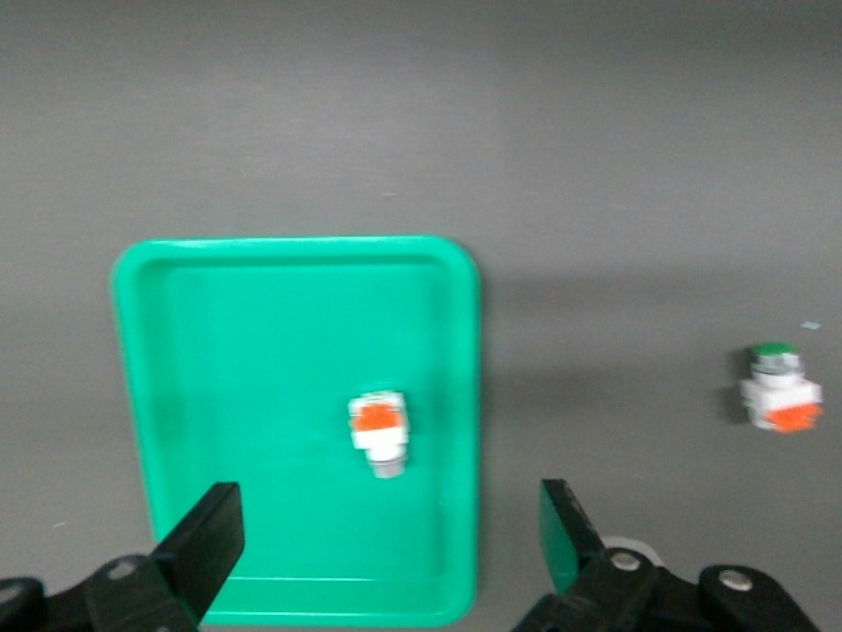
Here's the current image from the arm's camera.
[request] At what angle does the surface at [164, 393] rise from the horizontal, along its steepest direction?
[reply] 67 deg.
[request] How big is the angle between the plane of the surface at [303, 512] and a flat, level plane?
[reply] 1 deg.
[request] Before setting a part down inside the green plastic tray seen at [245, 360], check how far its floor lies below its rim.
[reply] 1.1 inches.
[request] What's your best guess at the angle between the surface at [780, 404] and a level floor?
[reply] 4 deg.
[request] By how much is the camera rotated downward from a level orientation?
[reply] 77 deg.
